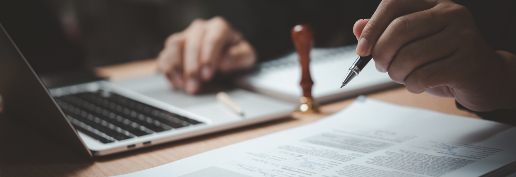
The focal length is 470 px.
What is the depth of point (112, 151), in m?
0.40
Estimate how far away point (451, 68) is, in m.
0.36
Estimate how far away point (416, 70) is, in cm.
35.8
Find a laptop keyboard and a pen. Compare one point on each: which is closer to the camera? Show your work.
Laptop keyboard: pixel (117, 116), depth ≈ 49.4 cm
Pen: pixel (356, 68), depth ≈ 35.3 cm
Comparison: 35.3 < 49.4
Closer: pen
